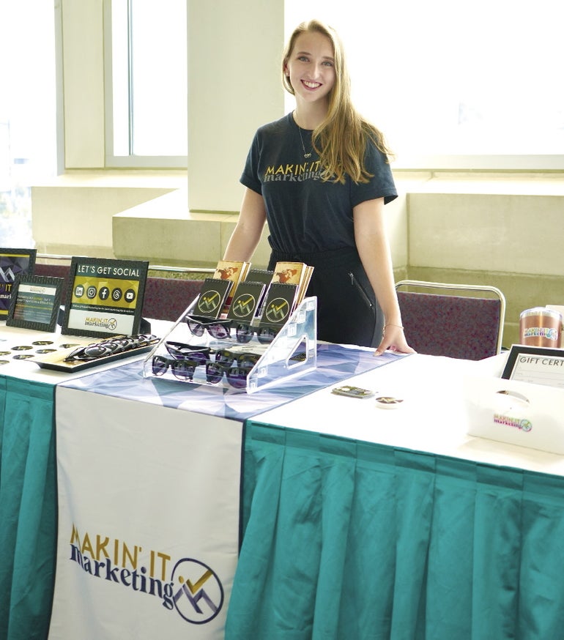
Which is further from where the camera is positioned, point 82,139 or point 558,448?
point 82,139

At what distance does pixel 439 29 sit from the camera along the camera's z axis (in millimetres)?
3689

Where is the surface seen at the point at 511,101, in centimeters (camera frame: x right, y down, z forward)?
(105, -100, 358)

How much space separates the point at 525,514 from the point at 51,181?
400cm

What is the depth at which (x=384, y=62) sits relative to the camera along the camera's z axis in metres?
3.74

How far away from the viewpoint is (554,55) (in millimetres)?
3453

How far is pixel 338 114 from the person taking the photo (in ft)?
6.91

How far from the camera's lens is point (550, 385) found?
1.30 meters

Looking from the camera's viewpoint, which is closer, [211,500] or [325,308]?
[211,500]

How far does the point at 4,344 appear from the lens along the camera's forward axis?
200 centimetres

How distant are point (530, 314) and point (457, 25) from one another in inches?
101

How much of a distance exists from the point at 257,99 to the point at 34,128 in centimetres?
204

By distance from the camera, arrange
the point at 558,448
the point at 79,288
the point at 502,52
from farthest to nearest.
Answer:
1. the point at 502,52
2. the point at 79,288
3. the point at 558,448

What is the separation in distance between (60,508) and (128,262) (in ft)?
2.23

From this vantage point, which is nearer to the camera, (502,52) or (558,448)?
(558,448)

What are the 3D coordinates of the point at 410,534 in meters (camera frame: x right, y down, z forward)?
(0.20, 0.33, 1.21)

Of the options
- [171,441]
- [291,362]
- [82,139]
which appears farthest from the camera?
[82,139]

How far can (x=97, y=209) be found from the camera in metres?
4.33

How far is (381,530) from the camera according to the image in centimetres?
125

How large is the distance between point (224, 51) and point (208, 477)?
96.8 inches

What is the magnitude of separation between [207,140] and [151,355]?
6.82ft

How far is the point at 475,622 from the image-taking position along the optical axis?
115 cm

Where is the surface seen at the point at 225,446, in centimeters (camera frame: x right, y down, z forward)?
(-10, 22, 138)
